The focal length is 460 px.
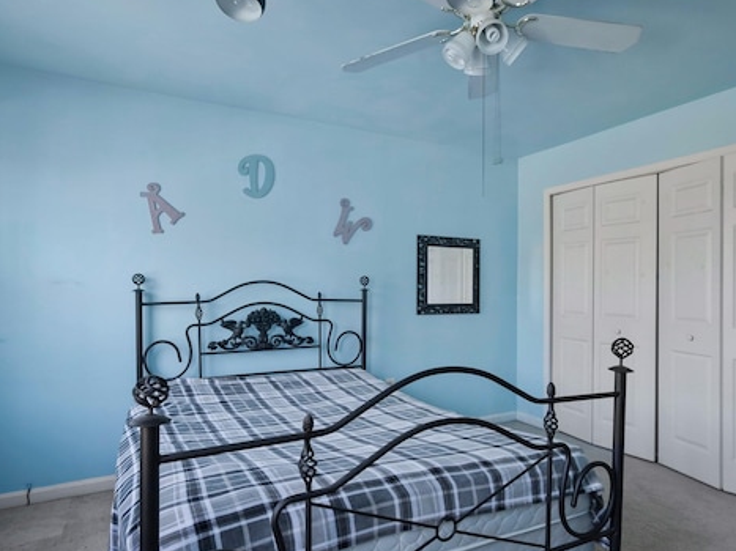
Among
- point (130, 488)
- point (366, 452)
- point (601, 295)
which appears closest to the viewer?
point (130, 488)

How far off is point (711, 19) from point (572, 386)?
8.90ft

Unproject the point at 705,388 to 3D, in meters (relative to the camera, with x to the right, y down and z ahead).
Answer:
(2.17, 0.73, 2.92)

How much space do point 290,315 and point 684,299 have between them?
8.80ft

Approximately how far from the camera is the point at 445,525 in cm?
140

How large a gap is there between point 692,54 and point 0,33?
3440 millimetres

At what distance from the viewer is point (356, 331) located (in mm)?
3528

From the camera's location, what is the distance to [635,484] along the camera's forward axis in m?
2.88

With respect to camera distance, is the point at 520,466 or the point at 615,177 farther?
the point at 615,177

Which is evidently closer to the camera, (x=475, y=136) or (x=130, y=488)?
(x=130, y=488)

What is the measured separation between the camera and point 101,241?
2796mm

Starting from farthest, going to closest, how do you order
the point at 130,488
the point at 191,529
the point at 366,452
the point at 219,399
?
the point at 219,399
the point at 366,452
the point at 130,488
the point at 191,529

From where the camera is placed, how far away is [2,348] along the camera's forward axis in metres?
2.57

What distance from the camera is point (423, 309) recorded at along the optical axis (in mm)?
3812

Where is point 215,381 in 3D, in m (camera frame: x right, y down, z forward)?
(-0.93, 0.65, 2.83)

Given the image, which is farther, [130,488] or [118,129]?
[118,129]

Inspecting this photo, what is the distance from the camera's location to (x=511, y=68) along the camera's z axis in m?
2.60

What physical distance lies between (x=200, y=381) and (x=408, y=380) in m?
1.84

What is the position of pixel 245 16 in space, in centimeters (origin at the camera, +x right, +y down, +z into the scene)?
(-40, -85, 156)

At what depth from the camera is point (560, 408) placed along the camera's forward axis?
13.1ft

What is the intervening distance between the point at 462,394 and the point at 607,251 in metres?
1.65

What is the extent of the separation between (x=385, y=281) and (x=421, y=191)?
824mm

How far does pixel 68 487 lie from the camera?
2657 mm
